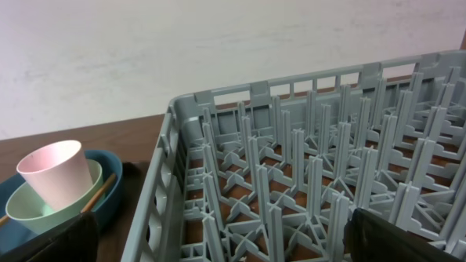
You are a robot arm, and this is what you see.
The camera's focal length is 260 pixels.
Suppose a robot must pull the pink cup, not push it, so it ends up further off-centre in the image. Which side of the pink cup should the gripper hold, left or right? left
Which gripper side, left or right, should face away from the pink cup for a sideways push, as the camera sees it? right
